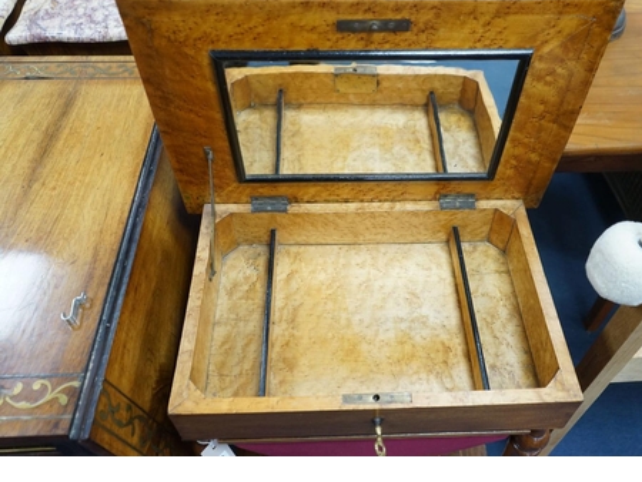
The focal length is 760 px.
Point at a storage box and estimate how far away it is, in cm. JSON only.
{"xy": [367, 210], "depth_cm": 91.5}
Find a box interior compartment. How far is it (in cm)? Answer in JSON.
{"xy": [368, 307], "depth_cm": 91.2}
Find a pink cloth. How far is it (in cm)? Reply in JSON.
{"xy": [82, 10], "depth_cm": 142.5}
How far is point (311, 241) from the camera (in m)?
0.959
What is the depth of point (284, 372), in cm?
85.4
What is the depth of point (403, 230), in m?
0.949
